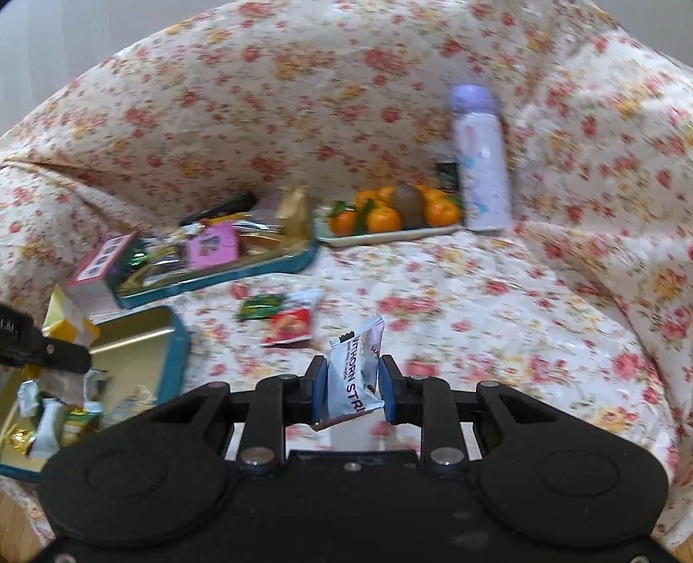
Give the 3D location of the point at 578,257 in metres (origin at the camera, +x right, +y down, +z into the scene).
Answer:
(0.207, -0.025, 0.247)

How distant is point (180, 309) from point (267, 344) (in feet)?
0.519

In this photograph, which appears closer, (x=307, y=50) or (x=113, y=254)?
(x=307, y=50)

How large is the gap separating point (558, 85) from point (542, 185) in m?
0.135

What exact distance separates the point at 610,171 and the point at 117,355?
55.2 cm

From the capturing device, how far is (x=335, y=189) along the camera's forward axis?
0.507m

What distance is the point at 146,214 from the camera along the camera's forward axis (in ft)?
1.607

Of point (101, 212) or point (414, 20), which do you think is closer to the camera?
point (414, 20)

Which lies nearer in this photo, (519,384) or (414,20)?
(519,384)

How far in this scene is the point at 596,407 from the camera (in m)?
0.162

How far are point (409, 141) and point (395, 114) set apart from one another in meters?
0.049

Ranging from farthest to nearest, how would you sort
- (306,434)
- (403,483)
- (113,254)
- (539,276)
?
(113,254), (539,276), (306,434), (403,483)

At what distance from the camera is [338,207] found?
1.334 ft

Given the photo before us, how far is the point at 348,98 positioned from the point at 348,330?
318 mm

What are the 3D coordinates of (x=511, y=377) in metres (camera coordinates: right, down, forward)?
(0.111, 0.067, 0.204)

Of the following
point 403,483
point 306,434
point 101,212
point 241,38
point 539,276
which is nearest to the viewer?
point 403,483

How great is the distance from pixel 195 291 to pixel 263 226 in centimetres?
12.2

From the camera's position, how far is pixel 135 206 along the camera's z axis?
47.6cm

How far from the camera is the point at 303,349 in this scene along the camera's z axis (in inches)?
10.54

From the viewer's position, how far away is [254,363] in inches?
10.36

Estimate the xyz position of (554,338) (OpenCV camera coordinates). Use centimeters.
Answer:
(15.7, 4.3, 21.8)

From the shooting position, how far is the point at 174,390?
22.7 cm

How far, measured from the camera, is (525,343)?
22.5cm
